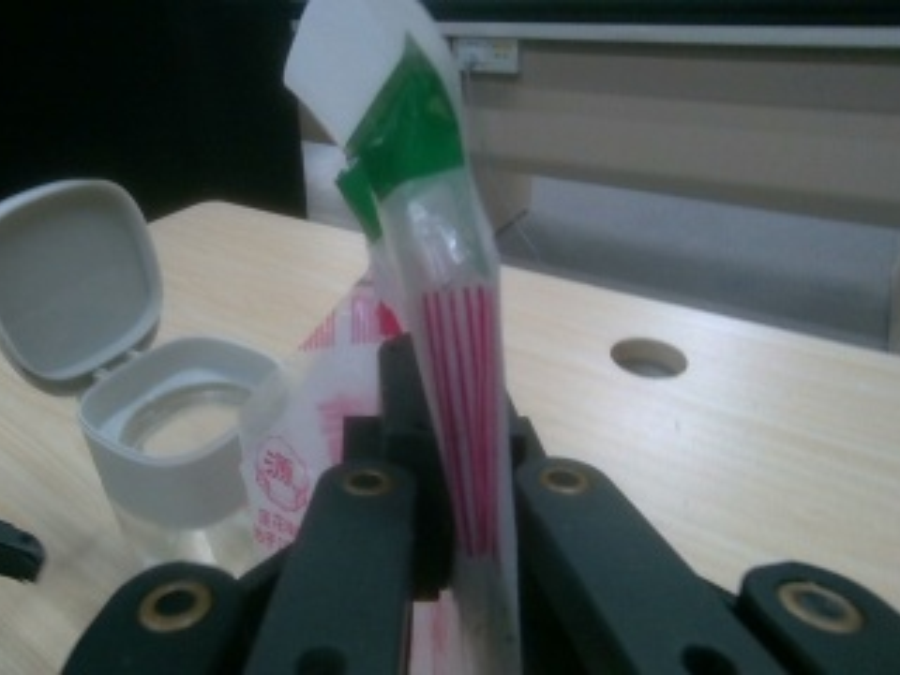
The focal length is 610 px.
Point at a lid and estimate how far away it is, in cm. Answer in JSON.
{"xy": [57, 257], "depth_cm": 24.3}
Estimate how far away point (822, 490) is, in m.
0.31
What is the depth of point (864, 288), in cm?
174.2
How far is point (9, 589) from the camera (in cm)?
29.4
